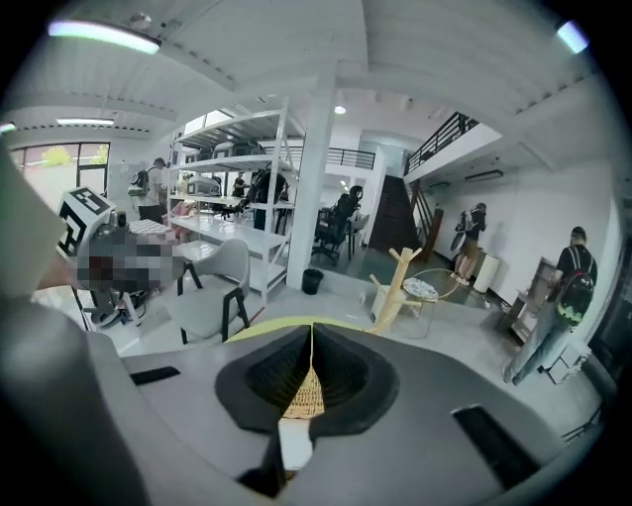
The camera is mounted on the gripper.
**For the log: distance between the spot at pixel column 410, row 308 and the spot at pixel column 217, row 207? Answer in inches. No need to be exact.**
149

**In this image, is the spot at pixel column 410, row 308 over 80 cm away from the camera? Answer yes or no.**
yes

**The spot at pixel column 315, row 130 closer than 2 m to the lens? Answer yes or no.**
yes

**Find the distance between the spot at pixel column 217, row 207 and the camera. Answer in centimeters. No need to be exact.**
269

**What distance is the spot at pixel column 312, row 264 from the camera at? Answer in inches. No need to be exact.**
80

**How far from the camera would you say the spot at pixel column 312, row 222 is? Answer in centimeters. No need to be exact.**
173

